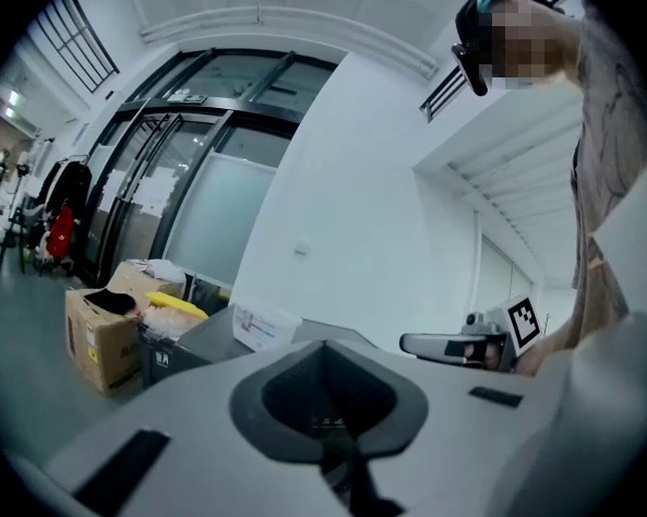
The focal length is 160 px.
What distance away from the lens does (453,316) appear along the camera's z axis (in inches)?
56.52

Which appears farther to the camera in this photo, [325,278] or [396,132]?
[396,132]

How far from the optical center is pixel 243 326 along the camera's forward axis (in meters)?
0.331

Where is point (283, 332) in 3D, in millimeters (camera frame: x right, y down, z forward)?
(-80, 146, 303)

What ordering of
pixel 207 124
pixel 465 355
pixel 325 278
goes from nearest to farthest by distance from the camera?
pixel 465 355
pixel 325 278
pixel 207 124

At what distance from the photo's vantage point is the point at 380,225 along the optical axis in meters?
1.307

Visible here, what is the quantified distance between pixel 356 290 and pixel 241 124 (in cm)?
226.7

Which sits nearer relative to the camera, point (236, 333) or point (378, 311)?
point (236, 333)

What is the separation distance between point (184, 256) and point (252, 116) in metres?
1.707

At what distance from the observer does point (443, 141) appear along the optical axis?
105.7 centimetres

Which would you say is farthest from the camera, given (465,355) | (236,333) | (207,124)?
(207,124)

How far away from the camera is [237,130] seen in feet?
5.126

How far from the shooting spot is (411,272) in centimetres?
133.8

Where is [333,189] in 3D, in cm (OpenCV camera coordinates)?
(7.8, -55.1, 125.1)

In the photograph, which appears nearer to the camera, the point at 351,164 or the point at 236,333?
the point at 236,333

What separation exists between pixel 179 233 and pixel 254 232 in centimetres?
92.9

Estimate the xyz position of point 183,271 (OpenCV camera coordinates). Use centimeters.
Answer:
(-130.5, 11.2, 126.4)

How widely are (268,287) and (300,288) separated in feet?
0.718

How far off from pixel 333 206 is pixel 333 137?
27.37 inches

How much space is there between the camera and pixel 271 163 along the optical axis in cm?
158.9

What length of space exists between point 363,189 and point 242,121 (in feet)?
5.523

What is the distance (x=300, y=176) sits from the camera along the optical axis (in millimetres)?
1207

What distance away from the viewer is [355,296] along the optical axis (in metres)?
1.210
